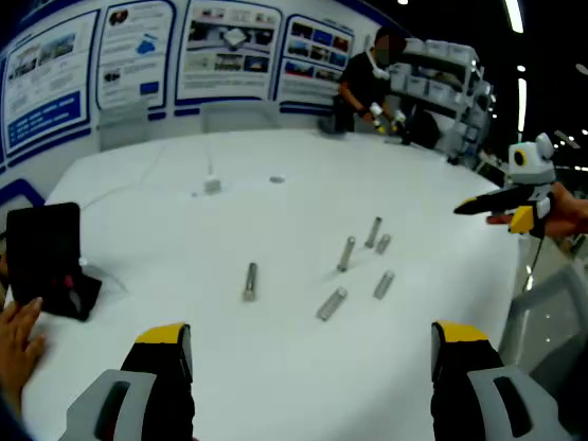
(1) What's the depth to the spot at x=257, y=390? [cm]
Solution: 17.0
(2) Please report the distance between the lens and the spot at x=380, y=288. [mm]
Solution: 293
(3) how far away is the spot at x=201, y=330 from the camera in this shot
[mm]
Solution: 217
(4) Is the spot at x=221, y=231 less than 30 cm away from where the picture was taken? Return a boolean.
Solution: false
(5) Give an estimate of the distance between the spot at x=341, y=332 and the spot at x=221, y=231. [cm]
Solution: 24.6
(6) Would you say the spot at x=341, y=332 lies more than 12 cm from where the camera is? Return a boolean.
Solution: true
